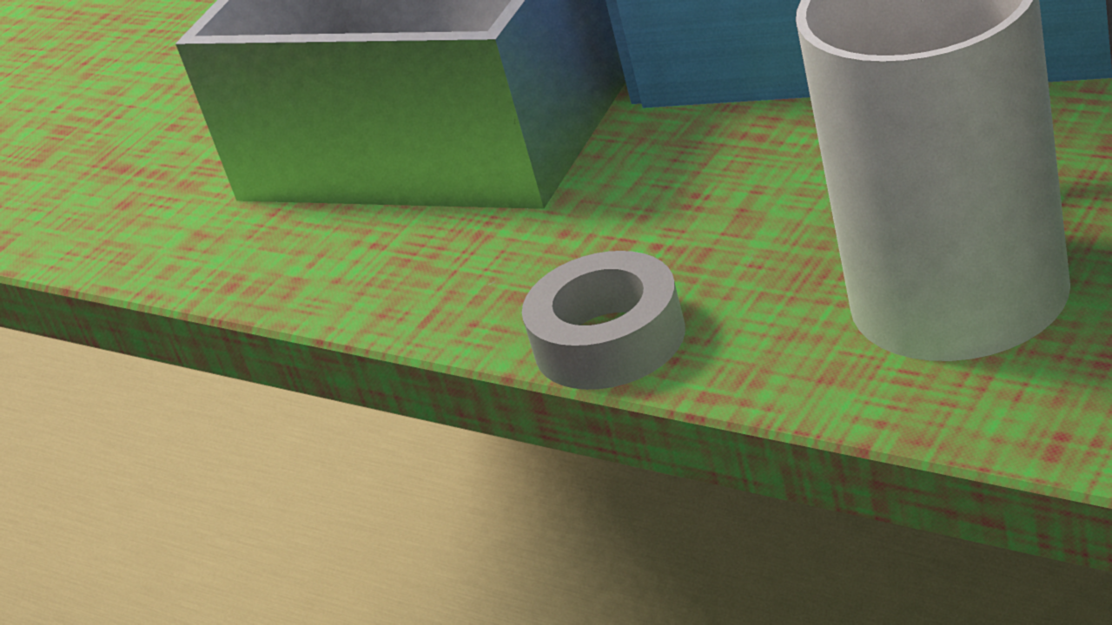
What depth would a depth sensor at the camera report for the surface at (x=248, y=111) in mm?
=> Its depth is about 808 mm.
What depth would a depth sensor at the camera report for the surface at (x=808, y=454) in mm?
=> Its depth is about 638 mm.
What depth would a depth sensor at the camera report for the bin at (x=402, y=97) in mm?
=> Its depth is about 773 mm.
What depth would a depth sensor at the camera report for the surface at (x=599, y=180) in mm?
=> Its depth is about 789 mm.
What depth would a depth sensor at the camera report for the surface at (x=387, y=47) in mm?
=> Its depth is about 761 mm.
